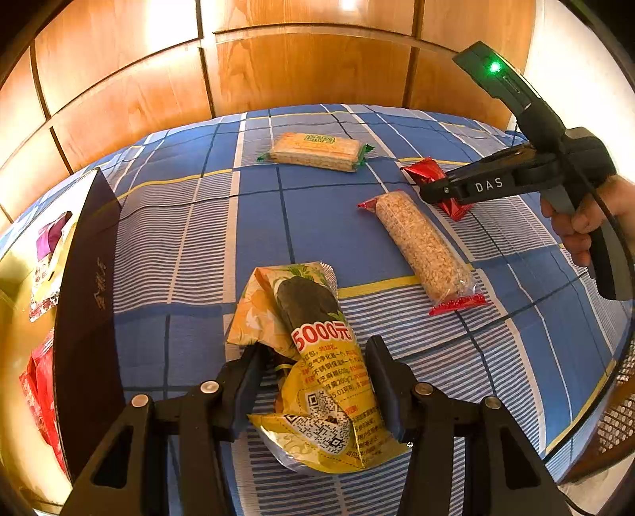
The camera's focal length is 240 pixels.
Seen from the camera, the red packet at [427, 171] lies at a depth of 20 cm.
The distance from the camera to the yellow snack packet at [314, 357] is 9 cm.
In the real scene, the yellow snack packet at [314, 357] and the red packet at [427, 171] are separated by 20 cm, point to point.
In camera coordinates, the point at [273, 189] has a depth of 20 cm.
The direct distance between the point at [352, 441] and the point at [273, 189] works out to 19 cm.
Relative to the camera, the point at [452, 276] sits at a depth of 12 cm.
